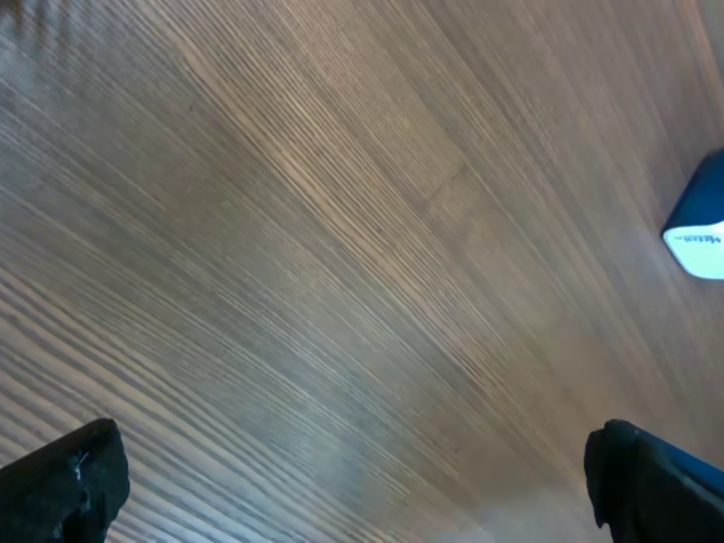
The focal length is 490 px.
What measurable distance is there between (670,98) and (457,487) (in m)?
0.383

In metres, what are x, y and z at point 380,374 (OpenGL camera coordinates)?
(0.013, -0.069, -0.328)

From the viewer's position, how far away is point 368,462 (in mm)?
334

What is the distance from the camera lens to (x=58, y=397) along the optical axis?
23.7 cm

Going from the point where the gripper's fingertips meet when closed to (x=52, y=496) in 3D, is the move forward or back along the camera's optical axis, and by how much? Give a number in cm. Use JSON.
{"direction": "back", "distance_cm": 2.2}

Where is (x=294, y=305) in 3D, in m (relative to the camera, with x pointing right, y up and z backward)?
(-0.040, -0.020, -0.290)

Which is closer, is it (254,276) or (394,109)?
(254,276)

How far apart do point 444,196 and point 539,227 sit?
0.096 m

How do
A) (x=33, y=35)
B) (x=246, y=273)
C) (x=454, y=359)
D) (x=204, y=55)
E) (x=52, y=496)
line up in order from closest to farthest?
1. (x=52, y=496)
2. (x=33, y=35)
3. (x=204, y=55)
4. (x=246, y=273)
5. (x=454, y=359)

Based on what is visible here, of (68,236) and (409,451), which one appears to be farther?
(409,451)

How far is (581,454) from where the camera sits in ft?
1.479

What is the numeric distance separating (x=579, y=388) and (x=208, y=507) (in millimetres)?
323

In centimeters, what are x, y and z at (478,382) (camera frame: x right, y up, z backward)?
(8.9, -8.4, -37.2)

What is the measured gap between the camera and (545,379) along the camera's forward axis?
0.409 m

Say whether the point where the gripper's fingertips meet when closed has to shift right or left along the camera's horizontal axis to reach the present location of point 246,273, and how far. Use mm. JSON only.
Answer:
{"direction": "left", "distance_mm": 63}

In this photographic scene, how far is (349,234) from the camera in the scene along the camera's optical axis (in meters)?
0.300

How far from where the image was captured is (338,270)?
300 millimetres

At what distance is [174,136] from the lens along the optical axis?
0.800 ft

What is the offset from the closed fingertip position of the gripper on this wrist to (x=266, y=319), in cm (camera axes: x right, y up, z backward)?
(-5.4, 0.7, -18.7)

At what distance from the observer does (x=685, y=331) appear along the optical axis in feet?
1.659

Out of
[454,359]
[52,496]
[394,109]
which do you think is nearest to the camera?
[52,496]

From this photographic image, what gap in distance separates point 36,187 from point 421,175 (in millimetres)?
211

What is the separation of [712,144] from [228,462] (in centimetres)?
51.9

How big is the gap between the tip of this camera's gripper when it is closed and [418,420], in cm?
26.7

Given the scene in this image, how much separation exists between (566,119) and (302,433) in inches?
11.77

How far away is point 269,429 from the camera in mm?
294

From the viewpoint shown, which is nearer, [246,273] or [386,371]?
[246,273]
